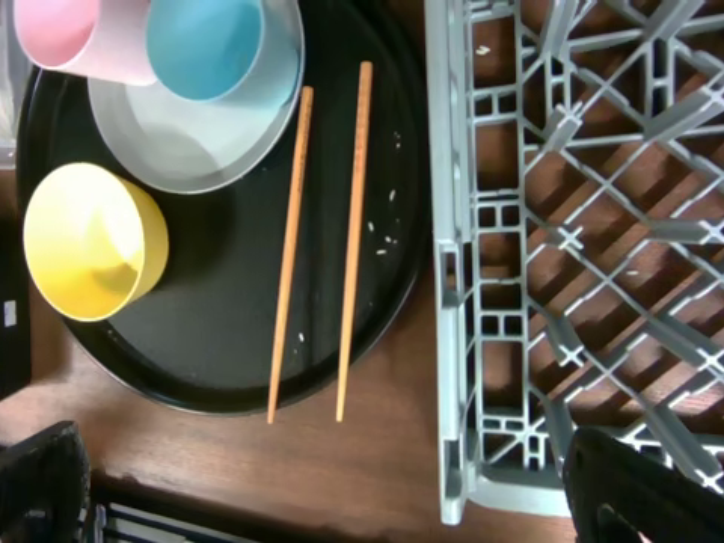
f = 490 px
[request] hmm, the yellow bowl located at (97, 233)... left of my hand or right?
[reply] Left.
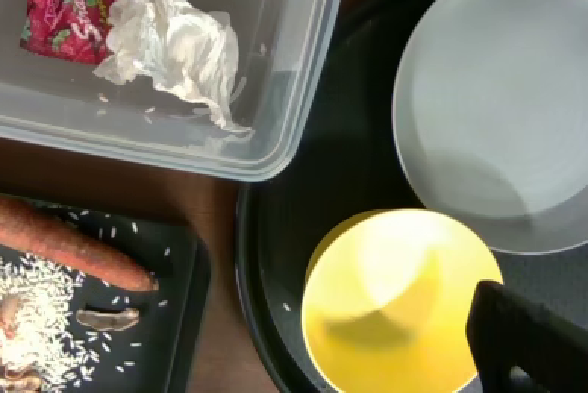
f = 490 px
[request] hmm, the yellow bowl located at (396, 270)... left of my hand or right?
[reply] Right.
